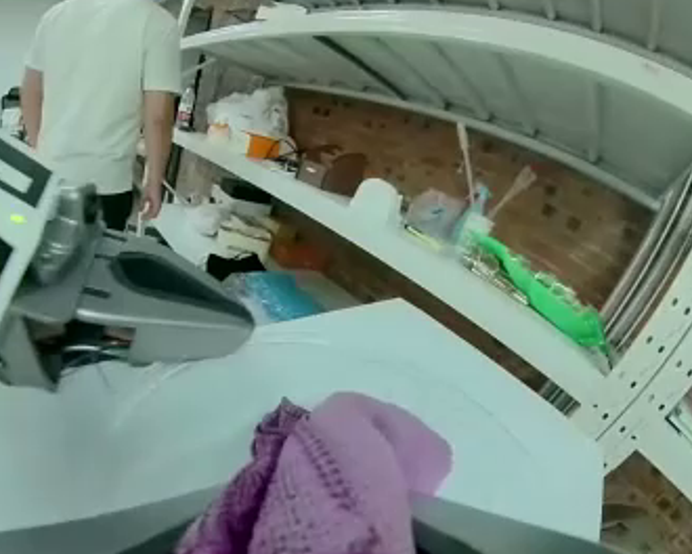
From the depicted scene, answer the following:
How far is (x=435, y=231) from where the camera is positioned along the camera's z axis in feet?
2.561

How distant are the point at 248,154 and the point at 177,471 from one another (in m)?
1.055

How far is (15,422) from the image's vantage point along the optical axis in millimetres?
94

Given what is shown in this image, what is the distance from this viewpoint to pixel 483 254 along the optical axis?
57.5 centimetres

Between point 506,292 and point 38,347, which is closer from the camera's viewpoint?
point 38,347

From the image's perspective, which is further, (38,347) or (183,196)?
(183,196)

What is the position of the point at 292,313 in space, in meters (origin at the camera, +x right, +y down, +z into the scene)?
(-0.168, 0.115, 0.980)

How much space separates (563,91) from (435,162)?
0.666 meters

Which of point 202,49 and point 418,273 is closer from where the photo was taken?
point 418,273

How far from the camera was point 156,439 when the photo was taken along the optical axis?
127 mm

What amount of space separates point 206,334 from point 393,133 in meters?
1.363

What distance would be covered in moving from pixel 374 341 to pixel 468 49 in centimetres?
66.2

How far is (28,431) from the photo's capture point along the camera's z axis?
9.5 centimetres

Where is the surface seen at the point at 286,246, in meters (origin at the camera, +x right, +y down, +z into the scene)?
(-0.273, -0.144, 1.449)

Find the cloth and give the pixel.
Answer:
(315, 519)

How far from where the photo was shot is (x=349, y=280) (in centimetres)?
151.3

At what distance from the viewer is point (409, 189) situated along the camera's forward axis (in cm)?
129.9

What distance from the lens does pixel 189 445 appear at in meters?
0.132
